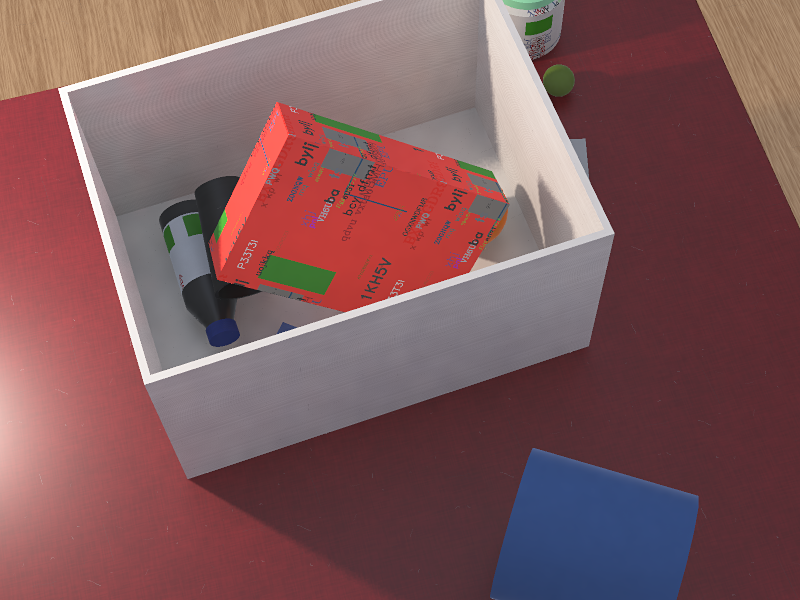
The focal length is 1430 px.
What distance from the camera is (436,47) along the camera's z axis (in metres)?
1.377

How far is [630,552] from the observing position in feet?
3.016

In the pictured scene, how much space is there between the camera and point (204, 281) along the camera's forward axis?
1348mm

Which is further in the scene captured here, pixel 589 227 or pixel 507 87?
pixel 507 87

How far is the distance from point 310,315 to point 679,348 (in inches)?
14.05

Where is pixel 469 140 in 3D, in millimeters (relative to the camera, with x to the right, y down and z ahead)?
(72, -165, 1474)

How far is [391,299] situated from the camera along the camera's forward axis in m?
1.150

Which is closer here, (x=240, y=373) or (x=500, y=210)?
(x=240, y=373)

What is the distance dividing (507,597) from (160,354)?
536 millimetres

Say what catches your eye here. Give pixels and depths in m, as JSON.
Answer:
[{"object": "ball", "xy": [558, 80], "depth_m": 1.473}, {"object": "box", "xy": [350, 215], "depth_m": 1.243}]

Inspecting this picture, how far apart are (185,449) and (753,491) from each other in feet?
1.690

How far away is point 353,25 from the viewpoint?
1304 millimetres

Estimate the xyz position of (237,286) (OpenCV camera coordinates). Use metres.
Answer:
(-0.154, -0.013, 1.356)

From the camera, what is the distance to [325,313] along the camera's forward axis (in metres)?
1.388

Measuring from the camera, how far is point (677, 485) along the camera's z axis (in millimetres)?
1305

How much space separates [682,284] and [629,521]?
0.512 metres

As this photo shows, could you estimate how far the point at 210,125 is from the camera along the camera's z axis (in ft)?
4.470

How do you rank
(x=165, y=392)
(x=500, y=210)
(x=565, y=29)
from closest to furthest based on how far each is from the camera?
(x=165, y=392), (x=500, y=210), (x=565, y=29)
